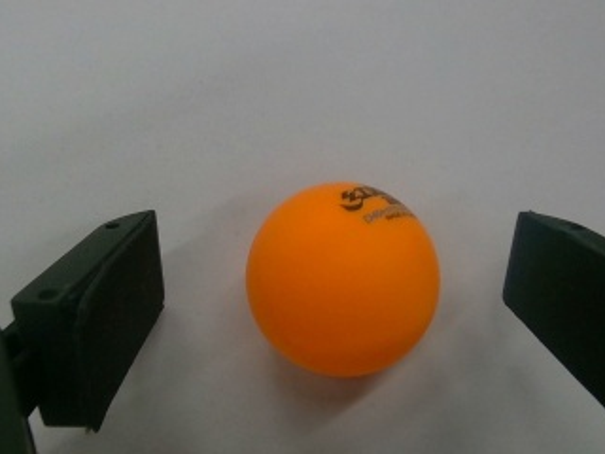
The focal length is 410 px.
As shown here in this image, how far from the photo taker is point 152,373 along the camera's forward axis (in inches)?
3.74

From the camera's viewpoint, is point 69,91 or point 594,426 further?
point 69,91

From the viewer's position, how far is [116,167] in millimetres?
117

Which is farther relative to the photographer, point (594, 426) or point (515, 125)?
point (515, 125)

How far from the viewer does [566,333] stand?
0.080 m

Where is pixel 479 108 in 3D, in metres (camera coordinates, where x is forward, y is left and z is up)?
(0.143, -0.061, 0.041)

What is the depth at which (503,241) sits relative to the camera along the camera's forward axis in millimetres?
122

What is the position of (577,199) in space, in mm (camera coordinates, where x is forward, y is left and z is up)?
(131, -87, 9)

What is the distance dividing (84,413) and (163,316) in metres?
0.040

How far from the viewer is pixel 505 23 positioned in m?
0.163

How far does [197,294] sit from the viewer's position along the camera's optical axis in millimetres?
104

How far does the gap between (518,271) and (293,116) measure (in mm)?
79

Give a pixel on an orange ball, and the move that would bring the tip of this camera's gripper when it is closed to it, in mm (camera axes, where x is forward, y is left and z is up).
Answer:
(341, 279), offset (-39, 0, -7)

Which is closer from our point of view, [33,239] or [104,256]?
[104,256]

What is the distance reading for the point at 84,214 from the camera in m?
0.110

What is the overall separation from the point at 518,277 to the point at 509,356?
0.094 ft

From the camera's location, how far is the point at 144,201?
11.3 cm
